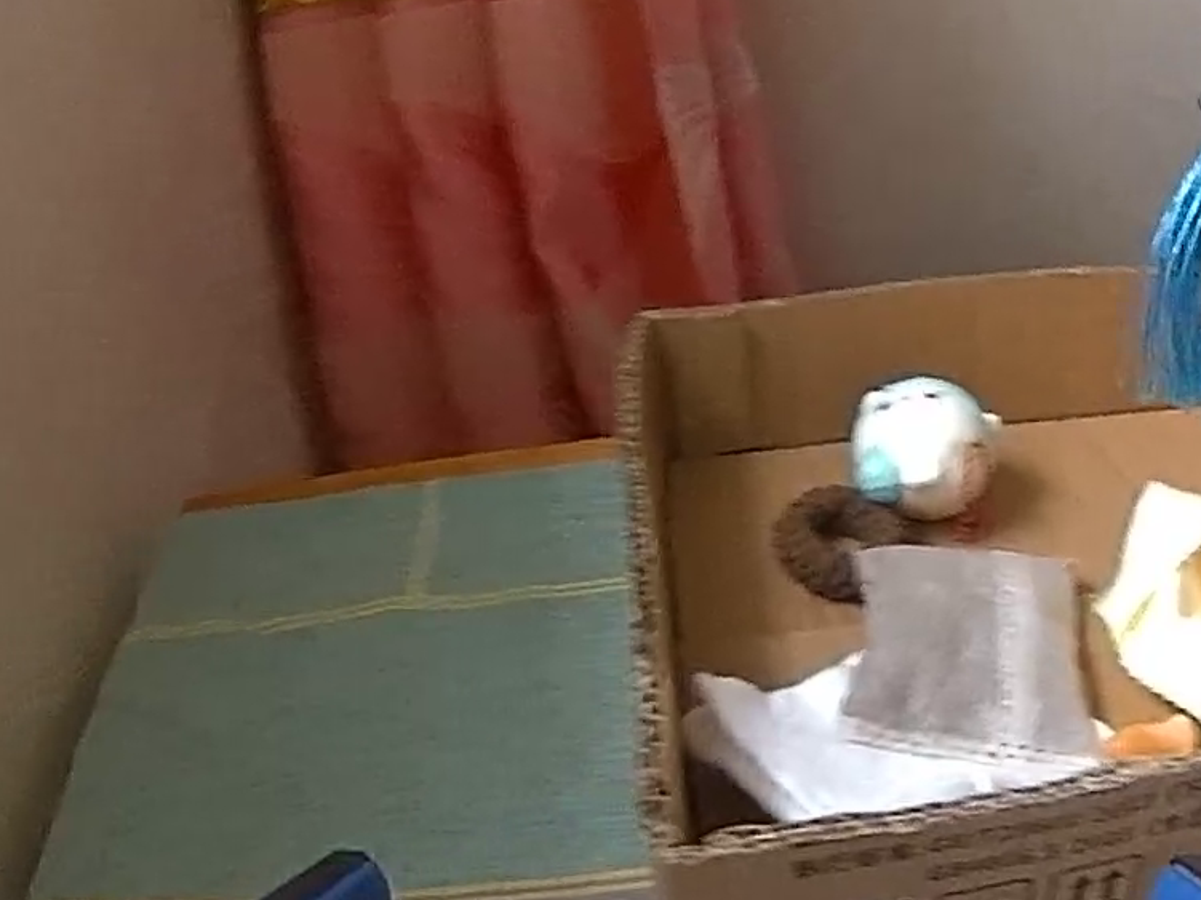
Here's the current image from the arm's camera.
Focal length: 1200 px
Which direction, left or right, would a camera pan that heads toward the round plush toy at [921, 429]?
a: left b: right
b
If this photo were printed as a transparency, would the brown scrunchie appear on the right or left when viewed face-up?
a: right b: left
a
